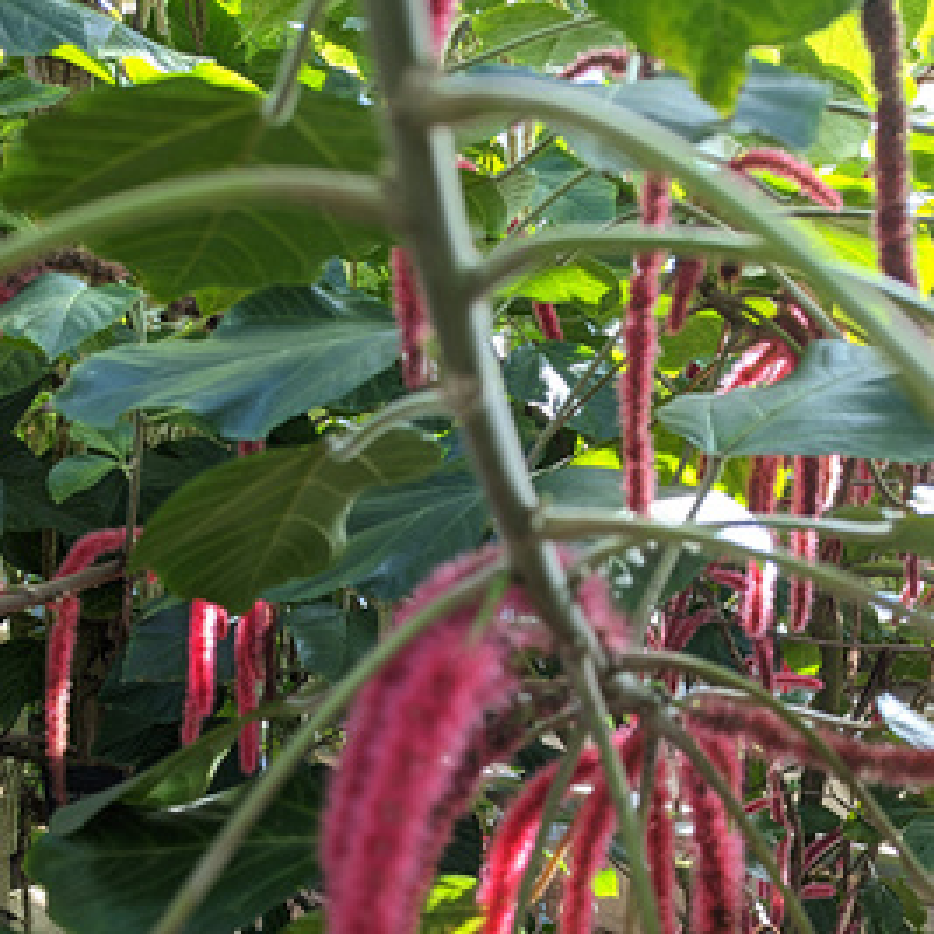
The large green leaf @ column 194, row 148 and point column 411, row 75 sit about 18.2 cm from each other.
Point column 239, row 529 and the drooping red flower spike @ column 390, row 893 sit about 56.6 cm from each other.
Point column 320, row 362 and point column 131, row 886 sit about 36.1 cm from each other.
